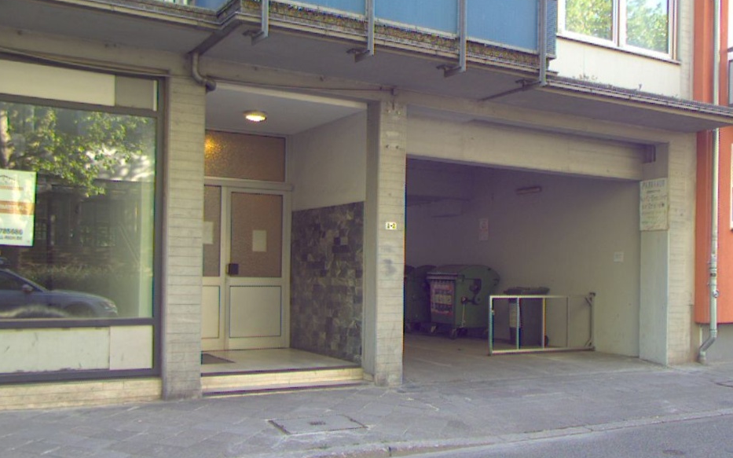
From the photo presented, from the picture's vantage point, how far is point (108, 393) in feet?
25.9

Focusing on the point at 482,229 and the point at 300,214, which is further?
the point at 482,229

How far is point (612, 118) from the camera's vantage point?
11533 mm

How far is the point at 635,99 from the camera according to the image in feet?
34.4

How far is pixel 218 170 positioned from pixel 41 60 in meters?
3.63

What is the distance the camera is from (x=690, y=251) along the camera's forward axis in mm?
12324

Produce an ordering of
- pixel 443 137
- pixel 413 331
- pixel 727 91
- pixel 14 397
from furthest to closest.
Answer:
pixel 413 331 > pixel 727 91 > pixel 443 137 > pixel 14 397

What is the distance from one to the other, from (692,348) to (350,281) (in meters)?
6.09

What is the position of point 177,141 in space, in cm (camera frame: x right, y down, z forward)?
(-201, -90, 828)

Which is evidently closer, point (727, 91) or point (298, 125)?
point (298, 125)

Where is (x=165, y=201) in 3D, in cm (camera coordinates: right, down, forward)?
(-212, -27, 820)

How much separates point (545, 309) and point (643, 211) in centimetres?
291

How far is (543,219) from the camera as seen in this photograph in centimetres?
1466

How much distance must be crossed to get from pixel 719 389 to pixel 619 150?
4.12m

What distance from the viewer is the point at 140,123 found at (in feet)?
28.7

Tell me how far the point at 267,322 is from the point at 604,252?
5.98 meters

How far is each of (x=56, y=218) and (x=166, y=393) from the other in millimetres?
7754

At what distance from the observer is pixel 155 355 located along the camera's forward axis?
8147 millimetres

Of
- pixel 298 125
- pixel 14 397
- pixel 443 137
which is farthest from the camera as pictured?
pixel 298 125

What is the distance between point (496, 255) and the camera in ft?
51.8

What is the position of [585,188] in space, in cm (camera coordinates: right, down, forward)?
(388, -67, 1372)

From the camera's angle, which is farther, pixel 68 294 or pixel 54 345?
pixel 68 294

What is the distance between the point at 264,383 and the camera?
28.5 feet
